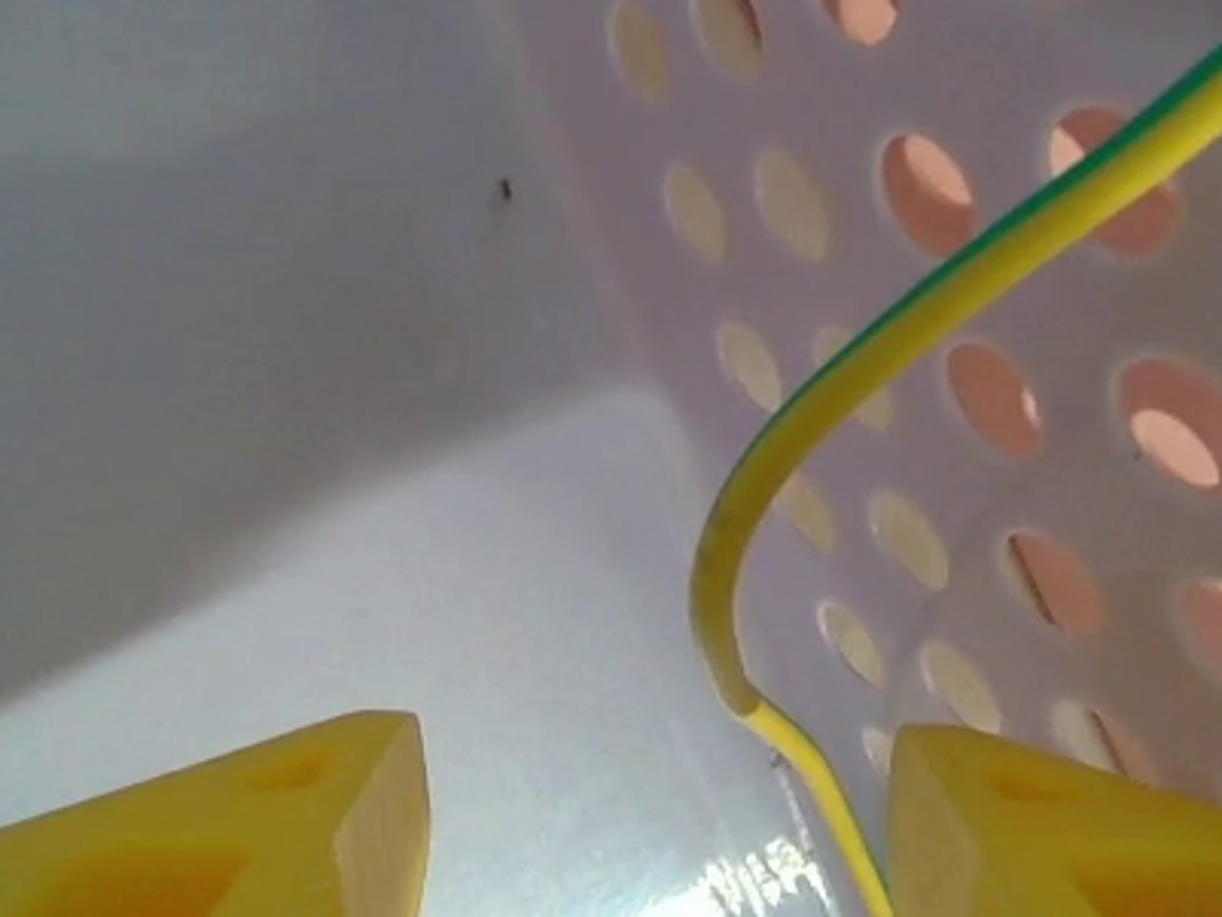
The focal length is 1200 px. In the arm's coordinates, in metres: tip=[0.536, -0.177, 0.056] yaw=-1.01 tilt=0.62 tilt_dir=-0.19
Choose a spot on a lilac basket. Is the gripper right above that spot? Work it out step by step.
Lilac basket: at (156, 211)
Going straight down, the gripper lands at: (515, 665)
Offset right in the picture ≈ -0.035 m
Offset up in the picture ≈ 0.046 m
Picture right, in the arm's axes = (cos(yaw), sin(yaw)) = (cos(-1.01), sin(-1.01)) = (0.532, -0.847)
Picture up, in the arm's axes = (-sin(yaw), cos(yaw)) = (0.847, 0.532)
Move = offset right × picture right + offset up × picture up = -0.035 × (0.532, -0.847) + 0.046 × (0.847, 0.532) = (0.020, 0.054) m
New position = tip + move = (0.536, -0.177) + (0.020, 0.054) = (0.556, -0.123) m
Length of the move = √(0.020² + 0.054²) = 0.058 m
Lined up (within 0.02 m)? 0.058 ≥ 0.02, so no
